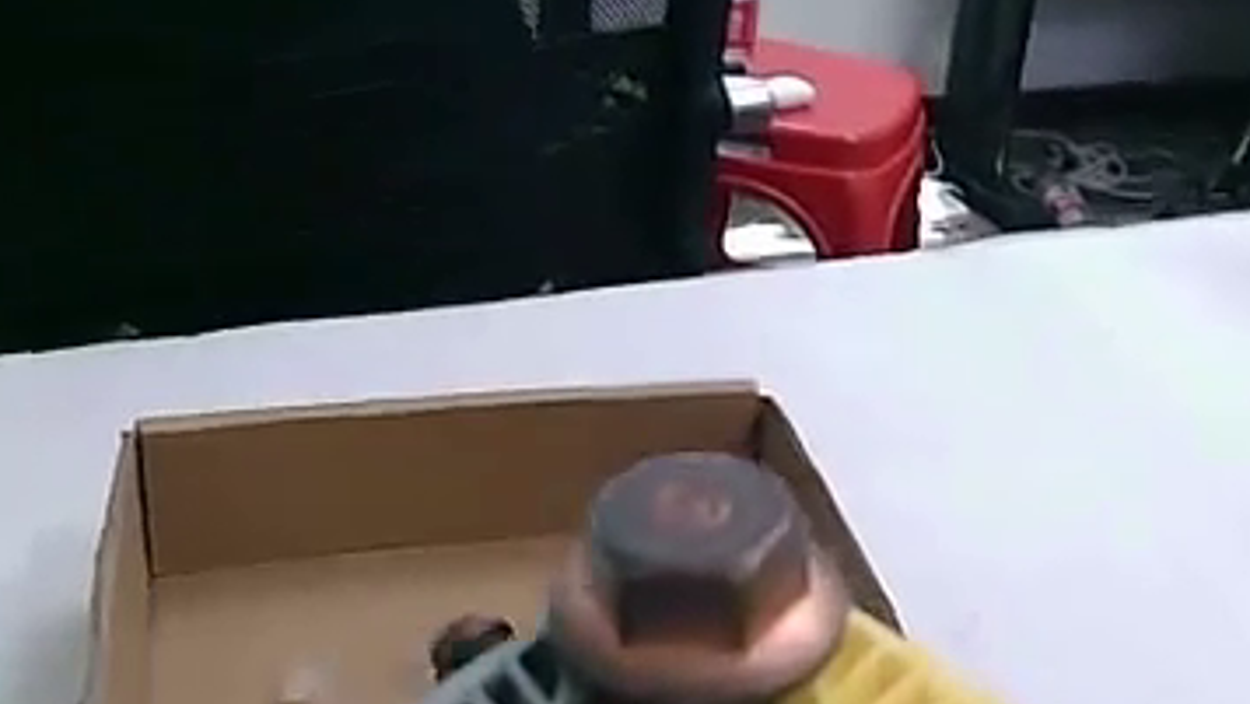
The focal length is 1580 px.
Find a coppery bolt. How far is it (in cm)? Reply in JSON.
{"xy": [702, 548], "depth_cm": 11.1}
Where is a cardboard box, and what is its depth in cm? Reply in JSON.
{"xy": [288, 551], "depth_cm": 40.1}
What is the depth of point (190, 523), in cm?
38.7
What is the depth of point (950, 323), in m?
0.59
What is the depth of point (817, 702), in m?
0.11
